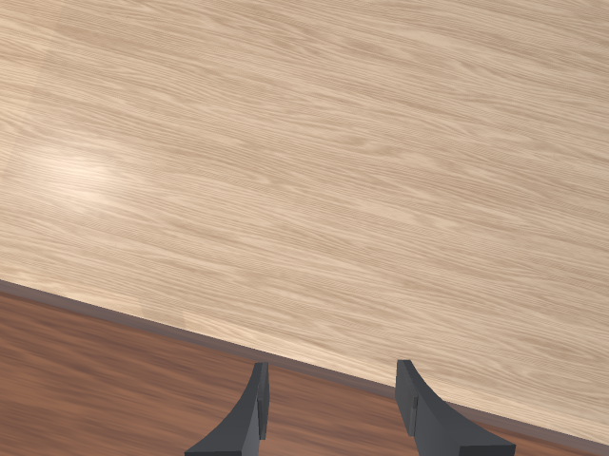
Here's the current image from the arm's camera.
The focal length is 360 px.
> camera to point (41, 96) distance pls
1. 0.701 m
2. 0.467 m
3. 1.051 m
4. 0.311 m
3. 1.051 m
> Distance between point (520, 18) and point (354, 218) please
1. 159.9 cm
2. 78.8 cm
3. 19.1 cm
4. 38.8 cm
2. 78.8 cm
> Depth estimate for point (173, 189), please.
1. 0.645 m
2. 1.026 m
2. 1.026 m
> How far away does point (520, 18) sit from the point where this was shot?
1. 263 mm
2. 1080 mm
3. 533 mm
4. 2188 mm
2. 1080 mm
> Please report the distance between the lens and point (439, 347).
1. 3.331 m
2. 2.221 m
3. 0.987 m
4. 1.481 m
3. 0.987 m
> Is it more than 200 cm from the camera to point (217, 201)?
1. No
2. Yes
1. No
